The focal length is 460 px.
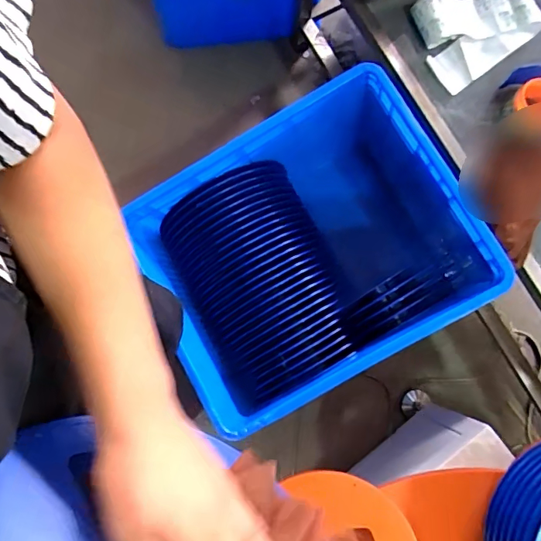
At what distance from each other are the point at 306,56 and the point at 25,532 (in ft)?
4.248

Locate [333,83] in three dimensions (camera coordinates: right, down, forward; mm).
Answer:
(114, -336, 812)

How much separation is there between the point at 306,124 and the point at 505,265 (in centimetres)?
50.0

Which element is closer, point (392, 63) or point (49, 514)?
point (49, 514)

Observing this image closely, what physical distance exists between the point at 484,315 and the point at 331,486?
69.9cm

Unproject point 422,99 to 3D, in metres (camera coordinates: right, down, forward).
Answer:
(0.296, -0.334, 0.878)

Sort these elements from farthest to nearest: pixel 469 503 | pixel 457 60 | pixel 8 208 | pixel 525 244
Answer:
1. pixel 457 60
2. pixel 525 244
3. pixel 469 503
4. pixel 8 208

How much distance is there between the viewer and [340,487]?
663mm

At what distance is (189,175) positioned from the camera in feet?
2.894

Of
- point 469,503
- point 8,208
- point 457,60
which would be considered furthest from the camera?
point 457,60

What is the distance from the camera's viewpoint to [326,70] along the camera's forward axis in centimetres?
128.4

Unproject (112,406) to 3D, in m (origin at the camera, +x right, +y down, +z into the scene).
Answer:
(-0.097, 0.083, 0.284)

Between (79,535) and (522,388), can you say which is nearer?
(79,535)

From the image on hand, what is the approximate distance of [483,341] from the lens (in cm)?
115.3

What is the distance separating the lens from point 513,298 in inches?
45.25

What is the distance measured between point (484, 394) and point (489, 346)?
0.427ft

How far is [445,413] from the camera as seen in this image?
94.6cm

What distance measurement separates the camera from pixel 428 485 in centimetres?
69.8

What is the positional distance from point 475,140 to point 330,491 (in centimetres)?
72.8

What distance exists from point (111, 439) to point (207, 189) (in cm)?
69.4

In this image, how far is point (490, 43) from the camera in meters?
0.847

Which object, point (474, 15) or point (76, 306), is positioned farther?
point (474, 15)

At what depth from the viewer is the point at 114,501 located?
27.1cm
